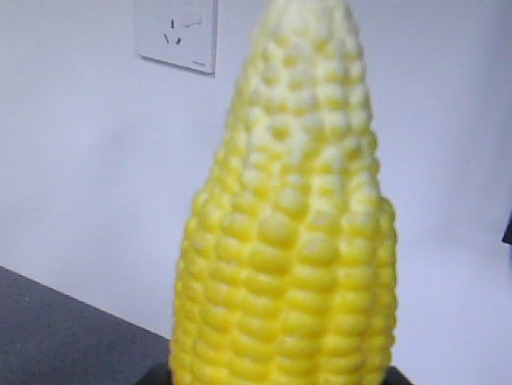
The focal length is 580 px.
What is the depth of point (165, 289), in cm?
74.0
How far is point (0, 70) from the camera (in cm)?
70.5
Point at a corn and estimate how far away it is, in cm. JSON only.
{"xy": [284, 289], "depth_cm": 9.0}
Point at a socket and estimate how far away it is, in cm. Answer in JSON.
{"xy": [175, 29], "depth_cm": 56.9}
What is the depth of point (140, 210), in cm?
69.7
